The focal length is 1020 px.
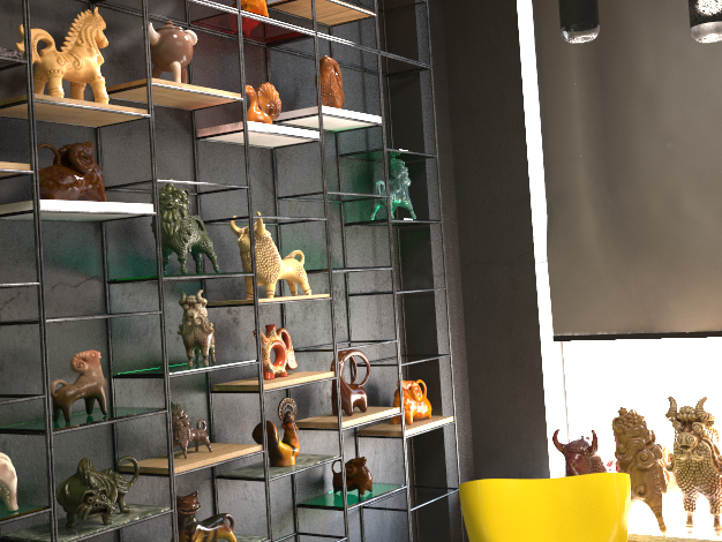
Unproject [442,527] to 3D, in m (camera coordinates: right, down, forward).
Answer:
(0.42, 1.31, 5.24)

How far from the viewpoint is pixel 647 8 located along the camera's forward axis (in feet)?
15.9

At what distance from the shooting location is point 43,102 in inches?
123

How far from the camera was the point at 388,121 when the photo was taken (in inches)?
209

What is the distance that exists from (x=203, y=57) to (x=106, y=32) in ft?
1.69

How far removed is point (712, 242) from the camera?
471 cm

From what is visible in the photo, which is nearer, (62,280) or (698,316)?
(62,280)

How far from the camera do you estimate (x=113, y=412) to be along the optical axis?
136 inches

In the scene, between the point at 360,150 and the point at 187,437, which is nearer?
the point at 187,437

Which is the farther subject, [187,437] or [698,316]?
[698,316]

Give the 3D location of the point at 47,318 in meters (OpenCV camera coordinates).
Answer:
(-1.04, 0.16, 3.43)

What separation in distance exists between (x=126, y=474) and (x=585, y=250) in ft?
8.38

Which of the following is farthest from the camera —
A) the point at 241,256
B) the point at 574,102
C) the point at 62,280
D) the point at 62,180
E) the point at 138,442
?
the point at 574,102

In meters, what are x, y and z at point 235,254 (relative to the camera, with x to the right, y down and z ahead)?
(-0.52, -0.07, 4.24)

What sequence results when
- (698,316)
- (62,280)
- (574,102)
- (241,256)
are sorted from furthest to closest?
(574,102)
(698,316)
(241,256)
(62,280)

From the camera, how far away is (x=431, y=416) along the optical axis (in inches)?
204

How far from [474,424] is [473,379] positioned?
0.24 meters

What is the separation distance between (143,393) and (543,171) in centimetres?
245

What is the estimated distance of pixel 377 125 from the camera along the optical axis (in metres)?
4.76

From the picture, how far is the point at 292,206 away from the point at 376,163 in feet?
2.50

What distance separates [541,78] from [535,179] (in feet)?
1.70

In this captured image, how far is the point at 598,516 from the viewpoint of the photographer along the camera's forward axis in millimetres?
3789

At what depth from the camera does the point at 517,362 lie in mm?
5300
